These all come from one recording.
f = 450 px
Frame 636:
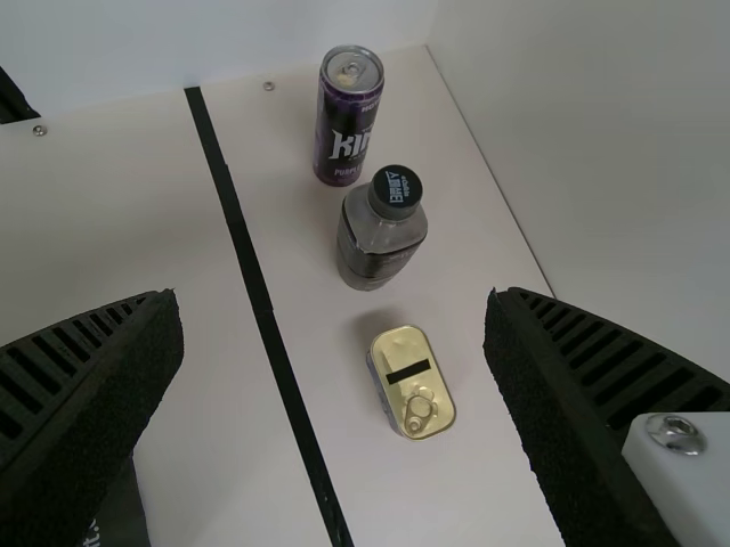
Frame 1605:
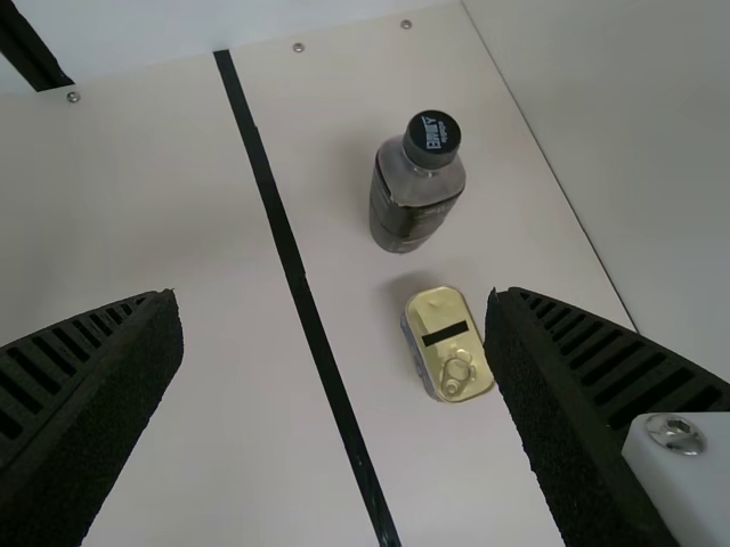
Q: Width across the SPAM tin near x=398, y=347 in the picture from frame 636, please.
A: 5.9 centimeters
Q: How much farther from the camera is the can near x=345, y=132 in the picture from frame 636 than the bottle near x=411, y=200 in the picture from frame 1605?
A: 7.2 centimeters
